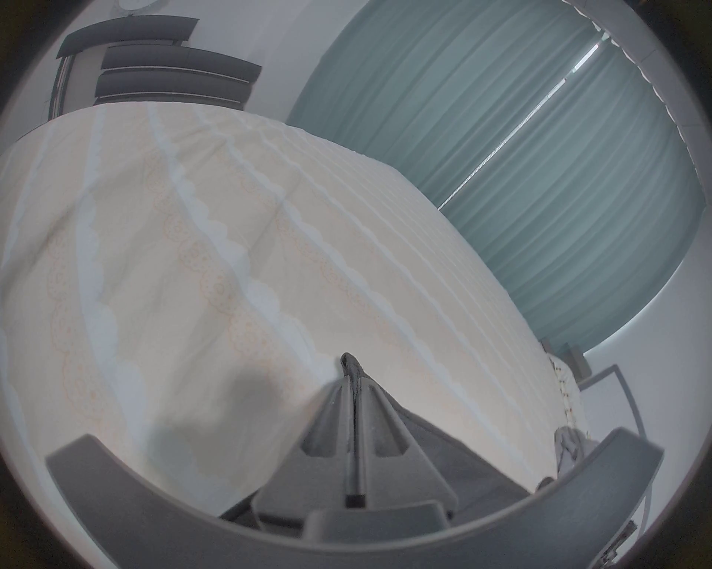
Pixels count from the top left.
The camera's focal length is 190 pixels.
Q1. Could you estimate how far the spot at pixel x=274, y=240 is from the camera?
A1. 12.9 centimetres.

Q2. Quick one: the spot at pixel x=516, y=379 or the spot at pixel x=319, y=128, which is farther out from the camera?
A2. The spot at pixel x=319, y=128.

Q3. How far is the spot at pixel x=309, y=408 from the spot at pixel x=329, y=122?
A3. 185.8 centimetres.

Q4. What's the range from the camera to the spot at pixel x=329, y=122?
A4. 128.5 centimetres.

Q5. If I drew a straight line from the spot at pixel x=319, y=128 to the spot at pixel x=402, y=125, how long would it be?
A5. 73.5 centimetres.

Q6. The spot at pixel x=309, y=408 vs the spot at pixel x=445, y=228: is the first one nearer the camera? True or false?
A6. True.

